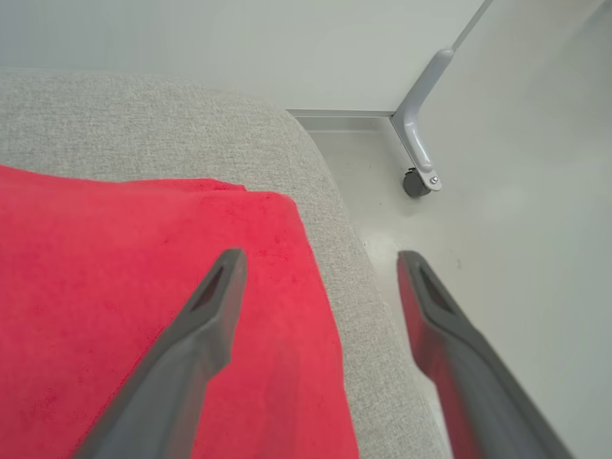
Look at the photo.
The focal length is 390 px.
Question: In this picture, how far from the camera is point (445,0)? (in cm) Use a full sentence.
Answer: The picture puts point (445,0) at a depth of 61.3 cm.

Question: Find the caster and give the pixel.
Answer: (415,184)

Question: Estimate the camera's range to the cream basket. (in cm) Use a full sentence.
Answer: There isn't a cream basket in this view.

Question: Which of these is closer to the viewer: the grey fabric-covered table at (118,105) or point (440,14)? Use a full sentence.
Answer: Of point (440,14) and the grey fabric-covered table at (118,105), the one nearer the lens is the grey fabric-covered table at (118,105).

